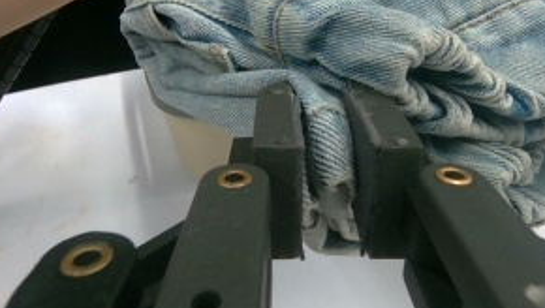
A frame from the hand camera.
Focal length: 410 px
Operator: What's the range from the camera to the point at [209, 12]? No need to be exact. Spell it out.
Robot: One hundred thirteen millimetres
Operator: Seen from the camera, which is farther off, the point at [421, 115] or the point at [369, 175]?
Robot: The point at [421, 115]
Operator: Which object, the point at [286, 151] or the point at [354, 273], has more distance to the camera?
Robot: The point at [354, 273]
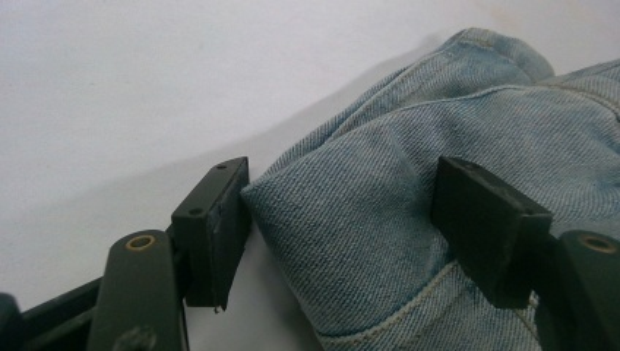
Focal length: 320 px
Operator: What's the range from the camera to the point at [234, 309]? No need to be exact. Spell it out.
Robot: Ninety-seven millimetres
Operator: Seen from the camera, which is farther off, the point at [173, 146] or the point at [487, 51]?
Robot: The point at [487, 51]
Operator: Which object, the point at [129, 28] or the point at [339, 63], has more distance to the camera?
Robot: The point at [339, 63]
